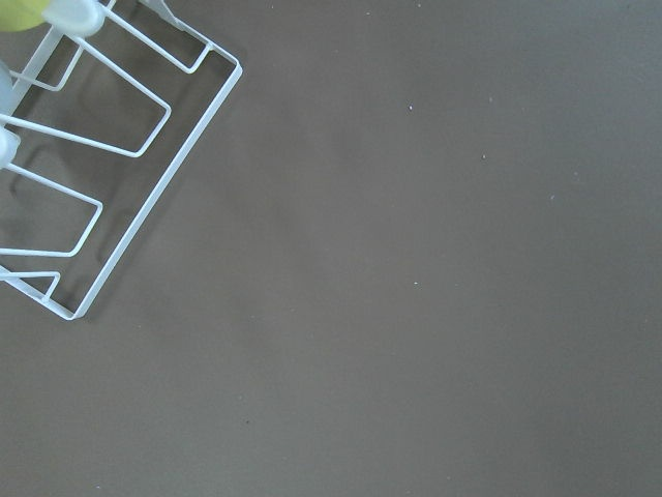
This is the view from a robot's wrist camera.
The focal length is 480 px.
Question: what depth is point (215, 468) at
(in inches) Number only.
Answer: 14.2

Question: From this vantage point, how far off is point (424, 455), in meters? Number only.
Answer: 0.363

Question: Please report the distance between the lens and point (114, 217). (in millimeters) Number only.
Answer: 358

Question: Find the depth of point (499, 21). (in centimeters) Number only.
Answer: 36.0

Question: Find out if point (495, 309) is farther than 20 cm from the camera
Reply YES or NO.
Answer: YES

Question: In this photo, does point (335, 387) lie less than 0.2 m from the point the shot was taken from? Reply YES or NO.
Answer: NO

